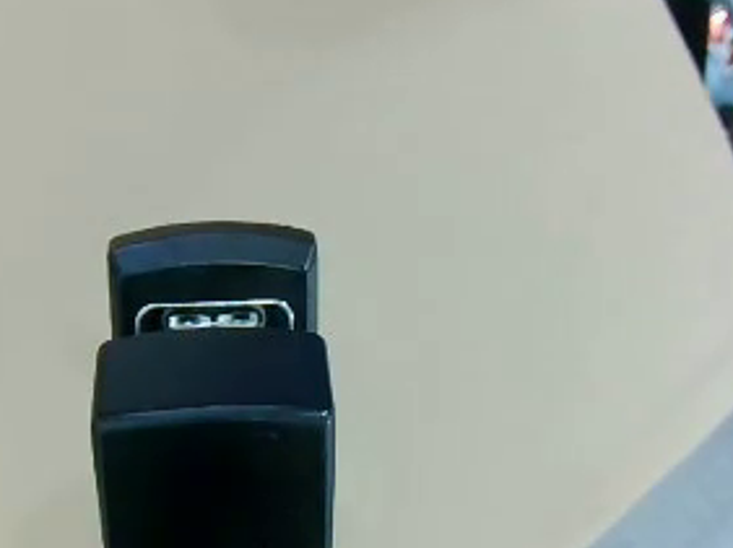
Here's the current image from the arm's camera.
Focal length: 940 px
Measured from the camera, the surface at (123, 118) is 39 cm away.
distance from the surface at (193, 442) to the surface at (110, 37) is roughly 33 cm
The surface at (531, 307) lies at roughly 48 cm from the camera.
